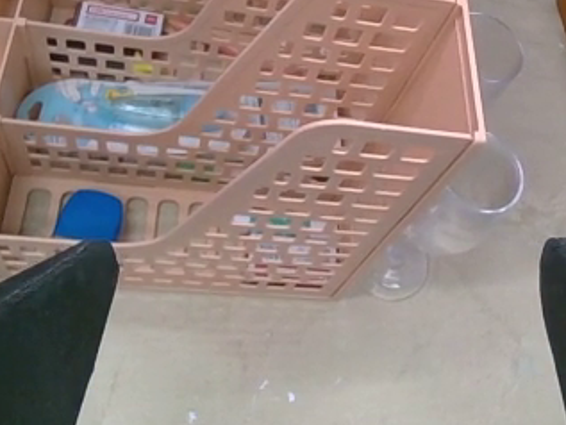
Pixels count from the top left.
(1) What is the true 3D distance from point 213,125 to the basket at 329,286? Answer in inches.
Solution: That's roughly 6.0 inches.
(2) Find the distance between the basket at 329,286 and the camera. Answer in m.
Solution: It's about 0.531 metres away.
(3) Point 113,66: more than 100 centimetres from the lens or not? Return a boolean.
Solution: False
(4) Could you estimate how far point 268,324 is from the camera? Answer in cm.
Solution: Close to 54.5 centimetres.
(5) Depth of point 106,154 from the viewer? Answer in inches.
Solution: 20.2 inches.
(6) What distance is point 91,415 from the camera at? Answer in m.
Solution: The depth is 0.501 metres.
